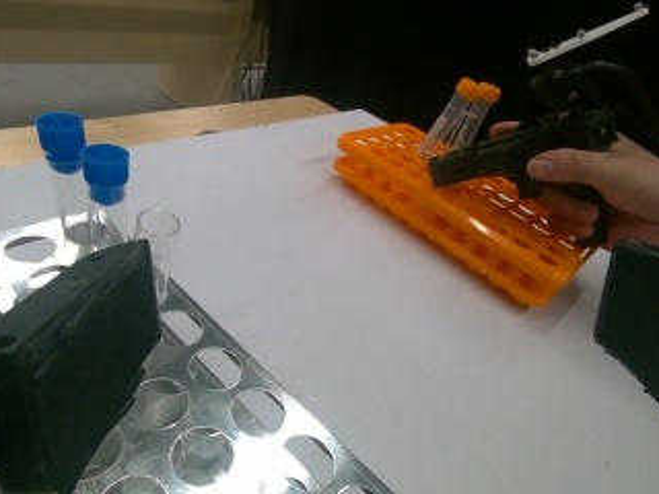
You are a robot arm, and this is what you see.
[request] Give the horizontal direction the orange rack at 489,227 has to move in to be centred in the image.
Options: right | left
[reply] left
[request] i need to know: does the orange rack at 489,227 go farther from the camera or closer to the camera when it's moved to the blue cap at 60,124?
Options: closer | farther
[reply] closer
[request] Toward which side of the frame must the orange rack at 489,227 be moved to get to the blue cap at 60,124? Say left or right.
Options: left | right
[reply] left
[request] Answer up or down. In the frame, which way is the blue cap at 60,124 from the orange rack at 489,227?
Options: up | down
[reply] up
